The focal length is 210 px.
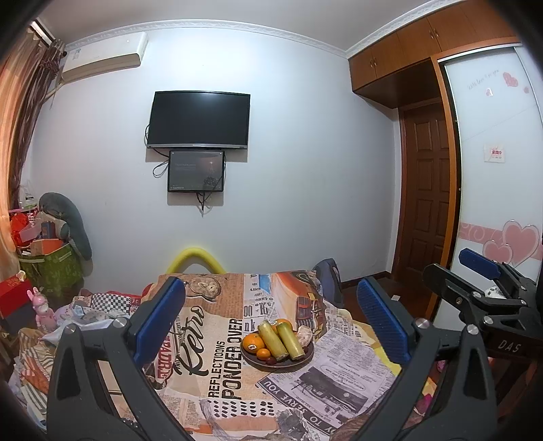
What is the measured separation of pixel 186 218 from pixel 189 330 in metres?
1.076

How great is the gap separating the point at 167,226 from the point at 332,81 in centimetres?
198.7

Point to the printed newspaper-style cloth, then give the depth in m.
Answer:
[217, 373], 0.376 m

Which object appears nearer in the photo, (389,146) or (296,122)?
(296,122)

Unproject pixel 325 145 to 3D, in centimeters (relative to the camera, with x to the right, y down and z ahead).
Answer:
(47.6, -65.2, 173.3)

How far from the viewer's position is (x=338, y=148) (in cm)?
178.1

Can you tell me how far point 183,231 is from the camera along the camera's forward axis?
1.446m

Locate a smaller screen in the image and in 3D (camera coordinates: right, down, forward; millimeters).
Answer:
(196, 171), at (-522, -328, 1345)

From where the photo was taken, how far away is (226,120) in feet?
4.487

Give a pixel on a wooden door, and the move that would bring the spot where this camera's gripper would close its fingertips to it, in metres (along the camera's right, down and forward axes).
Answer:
[428, 199], offset (1.599, -0.227, 1.564)

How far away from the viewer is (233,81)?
1393 millimetres

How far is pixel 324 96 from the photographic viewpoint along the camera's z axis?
1.669 meters

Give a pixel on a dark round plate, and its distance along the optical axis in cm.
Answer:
(299,362), 41.0 cm

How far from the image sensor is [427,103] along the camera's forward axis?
149.4cm

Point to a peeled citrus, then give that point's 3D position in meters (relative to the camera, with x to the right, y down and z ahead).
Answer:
(304, 336), at (0.089, 0.323, 0.504)

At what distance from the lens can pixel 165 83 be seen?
1217 millimetres

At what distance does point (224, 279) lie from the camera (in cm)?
83.9

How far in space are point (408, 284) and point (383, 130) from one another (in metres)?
1.760

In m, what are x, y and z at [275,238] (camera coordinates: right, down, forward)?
(0.030, 0.159, 1.695)

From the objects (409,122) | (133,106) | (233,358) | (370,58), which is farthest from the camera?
(409,122)

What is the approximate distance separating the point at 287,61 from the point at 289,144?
0.839 m

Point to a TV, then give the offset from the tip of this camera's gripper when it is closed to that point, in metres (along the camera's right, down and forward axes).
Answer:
(200, 119), offset (-0.513, -0.743, 1.172)

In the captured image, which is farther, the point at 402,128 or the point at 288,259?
the point at 402,128
